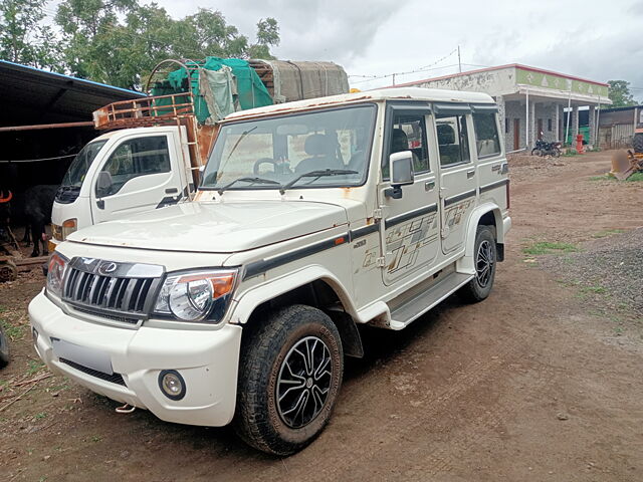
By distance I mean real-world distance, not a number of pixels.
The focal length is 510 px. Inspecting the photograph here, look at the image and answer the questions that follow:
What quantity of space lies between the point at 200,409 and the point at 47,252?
820 centimetres

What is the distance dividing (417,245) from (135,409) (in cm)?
241

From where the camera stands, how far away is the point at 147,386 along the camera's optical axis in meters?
2.42

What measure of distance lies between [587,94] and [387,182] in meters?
35.2

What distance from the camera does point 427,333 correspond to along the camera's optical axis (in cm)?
468

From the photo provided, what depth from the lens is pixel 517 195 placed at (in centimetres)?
1562

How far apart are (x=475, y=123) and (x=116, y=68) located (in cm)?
1687

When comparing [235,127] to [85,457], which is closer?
[85,457]

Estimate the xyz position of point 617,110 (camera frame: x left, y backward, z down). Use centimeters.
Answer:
(-2137, -3659, -940)

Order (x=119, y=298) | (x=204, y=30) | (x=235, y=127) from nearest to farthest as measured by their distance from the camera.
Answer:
(x=119, y=298) → (x=235, y=127) → (x=204, y=30)

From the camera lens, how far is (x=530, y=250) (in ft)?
26.0

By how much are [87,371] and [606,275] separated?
5.67 metres

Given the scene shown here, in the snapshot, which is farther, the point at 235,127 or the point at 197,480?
the point at 235,127

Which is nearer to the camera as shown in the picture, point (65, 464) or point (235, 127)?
point (65, 464)

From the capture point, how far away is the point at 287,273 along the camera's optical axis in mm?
2805

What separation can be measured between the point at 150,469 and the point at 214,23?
23.3 m

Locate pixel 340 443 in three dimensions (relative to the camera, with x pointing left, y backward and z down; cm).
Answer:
(-11, -299, 120)

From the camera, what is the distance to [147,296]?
253cm

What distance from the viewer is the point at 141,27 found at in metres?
21.0

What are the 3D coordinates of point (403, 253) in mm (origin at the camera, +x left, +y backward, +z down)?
(-634, -3920, 97)

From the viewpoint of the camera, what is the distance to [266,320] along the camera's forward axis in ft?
9.15

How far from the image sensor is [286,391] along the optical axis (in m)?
2.80

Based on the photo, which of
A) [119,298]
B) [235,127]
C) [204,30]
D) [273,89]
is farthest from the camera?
[204,30]
